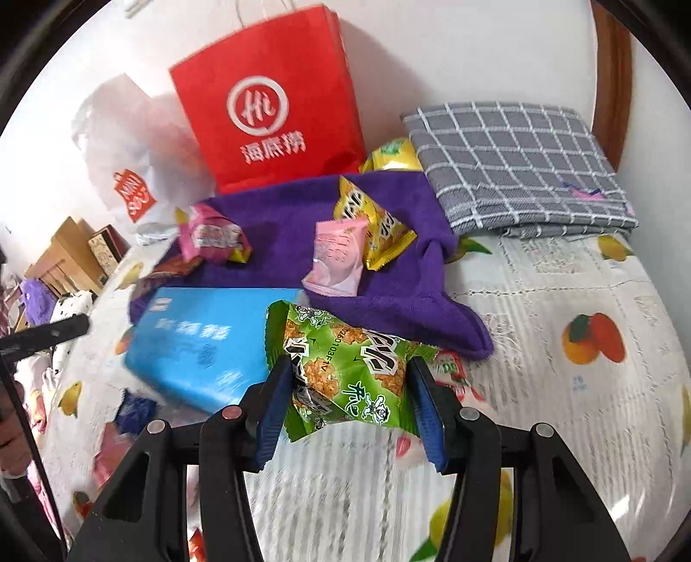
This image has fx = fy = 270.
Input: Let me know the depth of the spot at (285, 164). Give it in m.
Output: 0.326m
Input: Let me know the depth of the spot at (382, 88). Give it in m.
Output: 0.315m
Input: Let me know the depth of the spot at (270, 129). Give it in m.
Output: 0.285m
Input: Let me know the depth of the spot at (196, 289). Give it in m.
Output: 0.188m
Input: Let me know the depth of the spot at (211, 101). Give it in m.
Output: 0.246m
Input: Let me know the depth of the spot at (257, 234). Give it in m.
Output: 0.321m
